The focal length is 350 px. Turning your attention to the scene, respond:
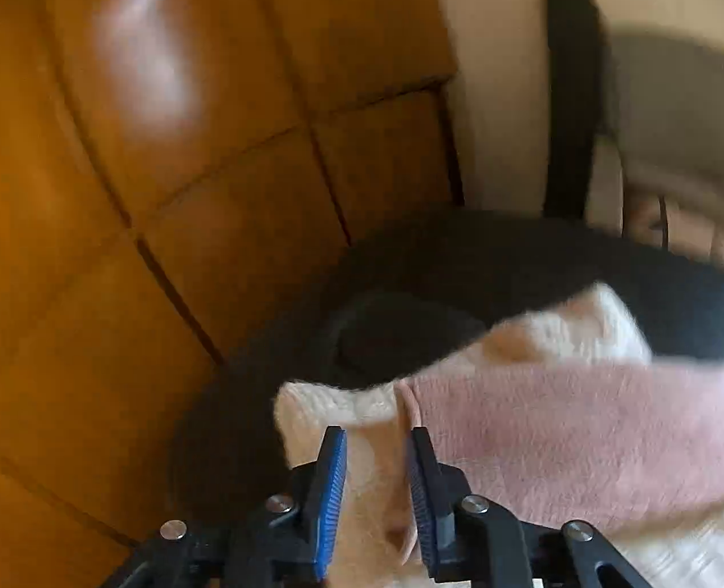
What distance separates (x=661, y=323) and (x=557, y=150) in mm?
860

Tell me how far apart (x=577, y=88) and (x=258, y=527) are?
3.933 ft

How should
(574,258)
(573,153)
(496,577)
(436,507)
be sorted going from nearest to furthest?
(496,577)
(436,507)
(574,258)
(573,153)

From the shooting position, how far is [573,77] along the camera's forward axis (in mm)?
776

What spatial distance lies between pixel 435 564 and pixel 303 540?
0.030 meters

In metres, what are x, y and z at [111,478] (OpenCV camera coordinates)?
(-0.377, 0.253, 0.369)

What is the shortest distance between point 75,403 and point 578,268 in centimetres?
68.5

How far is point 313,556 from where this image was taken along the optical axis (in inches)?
2.32

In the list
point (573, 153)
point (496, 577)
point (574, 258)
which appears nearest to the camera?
point (496, 577)

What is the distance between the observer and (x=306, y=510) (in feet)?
0.239

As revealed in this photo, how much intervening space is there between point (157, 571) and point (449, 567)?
0.065m

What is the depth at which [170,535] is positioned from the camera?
59mm

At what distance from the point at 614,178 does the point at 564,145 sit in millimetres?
351

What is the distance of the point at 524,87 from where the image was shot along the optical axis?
34.53 inches

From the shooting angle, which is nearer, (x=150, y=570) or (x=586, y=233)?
(x=150, y=570)

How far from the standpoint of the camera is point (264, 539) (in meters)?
0.062

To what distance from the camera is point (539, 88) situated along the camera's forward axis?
85.6cm

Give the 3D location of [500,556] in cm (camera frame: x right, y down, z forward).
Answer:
(2.8, 5.1, 5.2)

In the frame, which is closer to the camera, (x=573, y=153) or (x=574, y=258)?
(x=574, y=258)

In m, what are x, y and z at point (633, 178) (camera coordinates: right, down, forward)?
(0.629, -0.301, 0.619)

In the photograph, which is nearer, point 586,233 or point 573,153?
point 586,233

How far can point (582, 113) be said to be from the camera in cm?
80.8

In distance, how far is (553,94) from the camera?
34.04 inches
